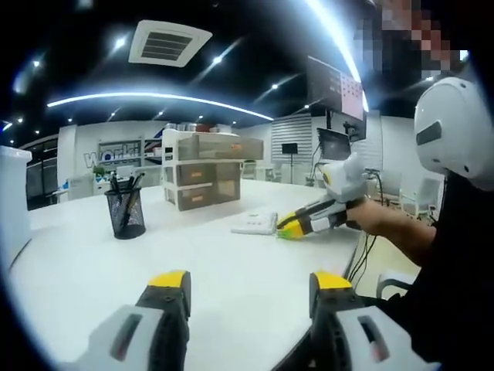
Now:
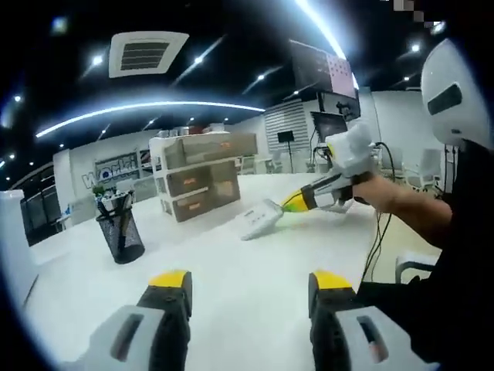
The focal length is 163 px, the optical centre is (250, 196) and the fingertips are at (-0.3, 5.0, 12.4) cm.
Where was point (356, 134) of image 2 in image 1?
[354, 163]
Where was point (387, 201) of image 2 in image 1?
[376, 223]
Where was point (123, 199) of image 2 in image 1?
[136, 179]
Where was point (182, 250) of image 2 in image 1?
[183, 237]
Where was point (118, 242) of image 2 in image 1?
[122, 218]
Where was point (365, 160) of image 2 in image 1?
[359, 188]
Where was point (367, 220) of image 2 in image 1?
[357, 233]
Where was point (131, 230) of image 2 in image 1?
[136, 210]
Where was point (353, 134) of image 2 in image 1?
[350, 163]
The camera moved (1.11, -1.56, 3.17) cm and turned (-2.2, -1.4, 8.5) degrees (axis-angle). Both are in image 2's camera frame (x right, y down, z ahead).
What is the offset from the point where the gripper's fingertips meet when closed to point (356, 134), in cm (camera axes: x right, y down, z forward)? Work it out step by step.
Match in image 1: (354, 163)
Lens distortion: too large to triangulate
Depth ~ 19.1 cm
Right of the camera ~ 15.9 cm
Down from the camera ~ -9.2 cm
From the fingertips = (right, down, depth) - fingertips = (15.9, -9.2, 19.1) - (-0.3, 5.0, 12.4) = (16.2, -14.2, 6.7) cm
If I closed now, would that point be between the fingertips? no
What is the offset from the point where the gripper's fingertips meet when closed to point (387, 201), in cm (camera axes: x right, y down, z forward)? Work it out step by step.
Match in image 1: (376, 223)
Lens distortion: too large to triangulate
Depth ~ 19.7 cm
Right of the camera ~ 22.5 cm
Down from the camera ~ 0.8 cm
From the fingertips = (right, down, depth) - fingertips = (22.5, 0.8, 19.7) - (-0.3, 5.0, 12.4) = (22.8, -4.2, 7.3) cm
If I closed now, would that point be between the fingertips? no
